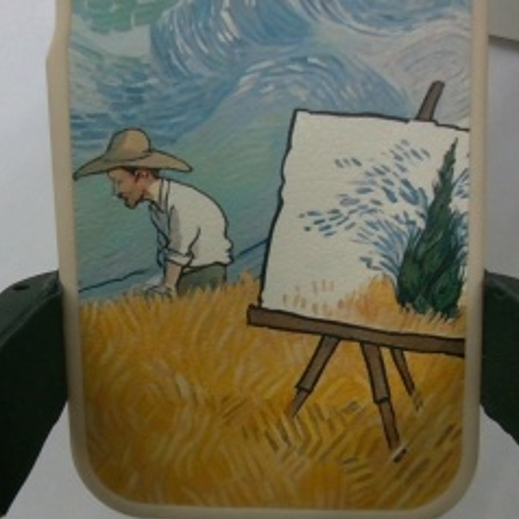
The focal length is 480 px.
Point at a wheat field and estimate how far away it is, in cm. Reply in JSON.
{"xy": [199, 441], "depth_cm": 8.4}
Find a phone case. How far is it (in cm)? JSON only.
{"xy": [269, 179], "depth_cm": 8.2}
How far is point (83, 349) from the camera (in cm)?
8.5
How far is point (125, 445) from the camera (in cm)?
8.6
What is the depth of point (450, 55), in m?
0.08
